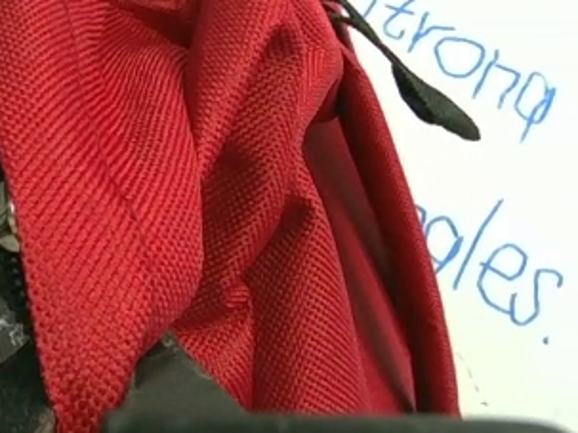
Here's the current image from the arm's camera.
the spot at (498, 23) depth (from camera): 53.6 centimetres.
the spot at (498, 23) to the spot at (502, 262) dist: 14.7 centimetres.
direct distance the spot at (102, 319)–the spot at (432, 132): 45.4 centimetres.
the spot at (502, 262) depth from viewpoint: 52.0 centimetres.
sensor-to-spot at (441, 166) distance: 52.6 centimetres.
